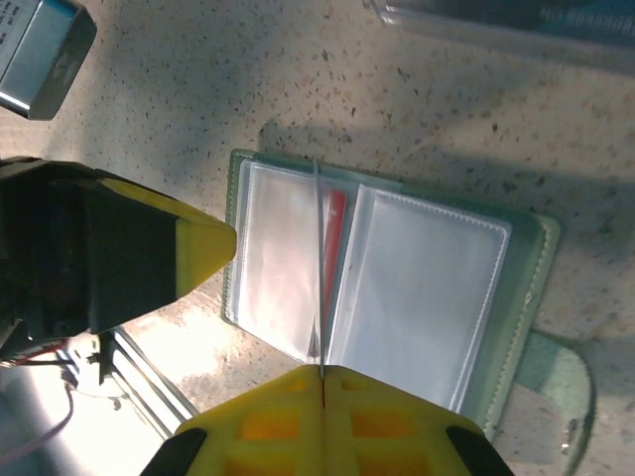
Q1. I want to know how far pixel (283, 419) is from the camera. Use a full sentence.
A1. Pixel (283, 419) sits 0.071 m from the camera.

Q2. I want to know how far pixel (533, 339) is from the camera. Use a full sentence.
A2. Pixel (533, 339) sits 0.137 m from the camera.

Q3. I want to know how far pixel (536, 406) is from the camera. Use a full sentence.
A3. Pixel (536, 406) sits 0.141 m from the camera.

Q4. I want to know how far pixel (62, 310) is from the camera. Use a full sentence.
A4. Pixel (62, 310) sits 0.150 m from the camera.

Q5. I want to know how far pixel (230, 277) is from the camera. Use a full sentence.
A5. Pixel (230, 277) sits 0.233 m from the camera.

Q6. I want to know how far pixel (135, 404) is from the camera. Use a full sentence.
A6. Pixel (135, 404) sits 0.352 m from the camera.

